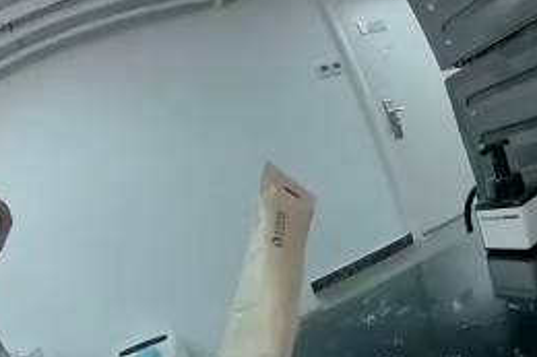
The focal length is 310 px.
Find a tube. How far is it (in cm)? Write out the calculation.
Location: (261, 273)
Edges: (242, 271), (300, 285)
Size in the image = sqrt((300 - 242)**2 + (285 - 271)**2) = 60 px
Physical size ~ 3.2 cm
Distance from the camera = focal length * physical size / size in the image = 310 * 3.2 / 60 = 16.5 cm
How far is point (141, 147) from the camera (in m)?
1.854
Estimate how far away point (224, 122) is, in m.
1.971
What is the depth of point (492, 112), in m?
0.583
